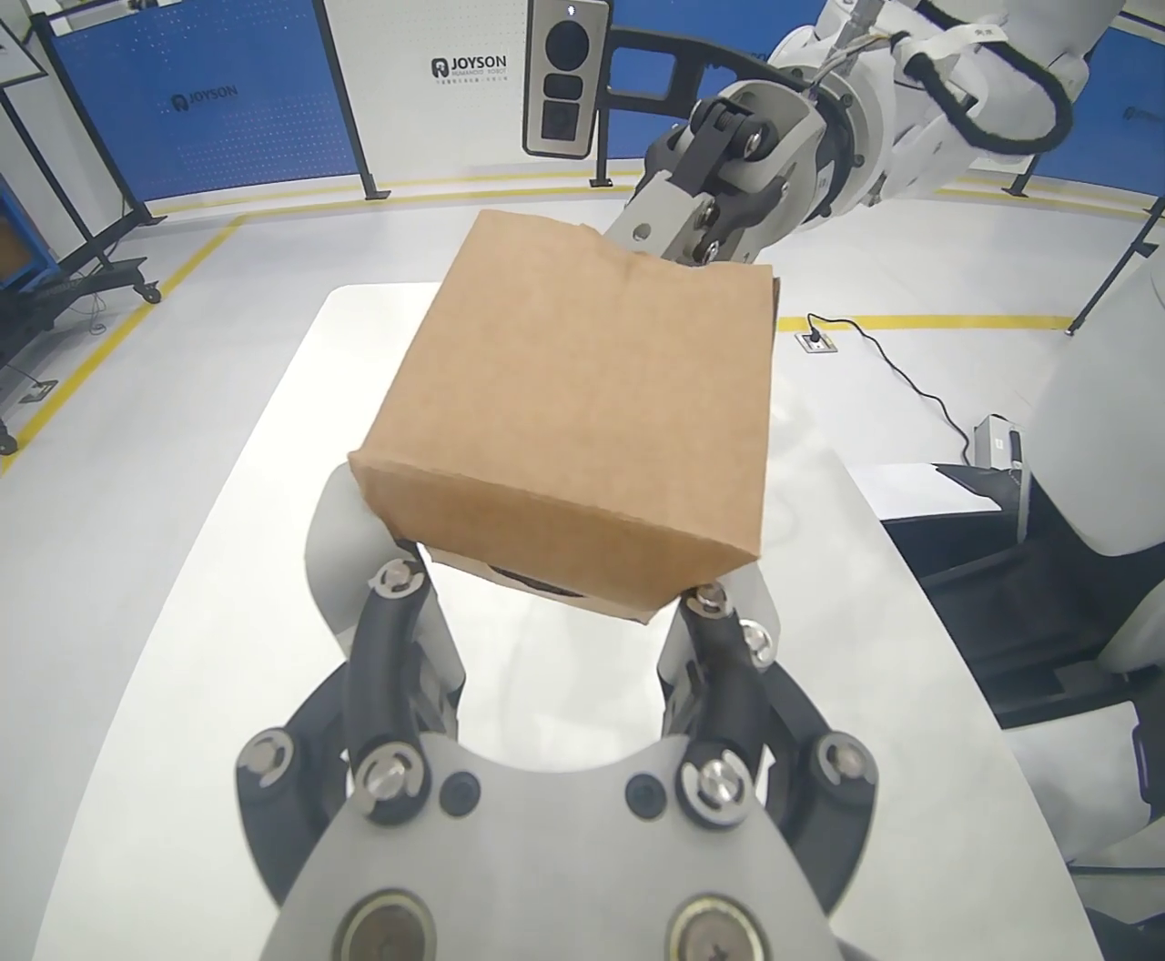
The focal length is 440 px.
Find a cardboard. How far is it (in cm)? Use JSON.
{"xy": [572, 425], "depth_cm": 9.1}
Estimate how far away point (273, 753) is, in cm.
7.2
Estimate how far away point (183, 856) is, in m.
0.222
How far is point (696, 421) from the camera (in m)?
0.092
